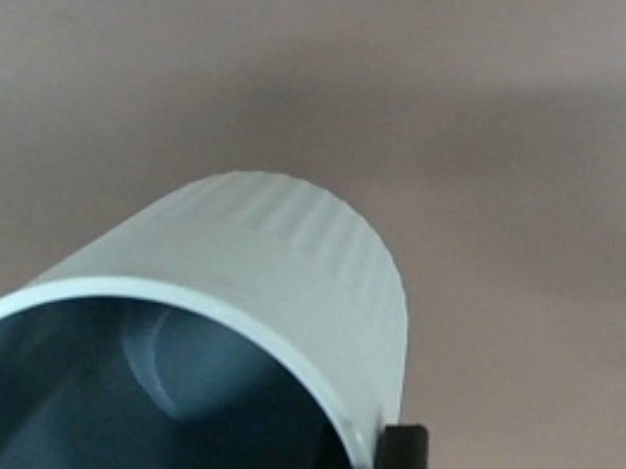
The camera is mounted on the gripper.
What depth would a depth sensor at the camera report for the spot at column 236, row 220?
around 7.1 inches
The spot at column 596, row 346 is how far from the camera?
around 12.6 inches
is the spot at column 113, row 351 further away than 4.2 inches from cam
yes
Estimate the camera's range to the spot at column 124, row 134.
around 13.2 inches
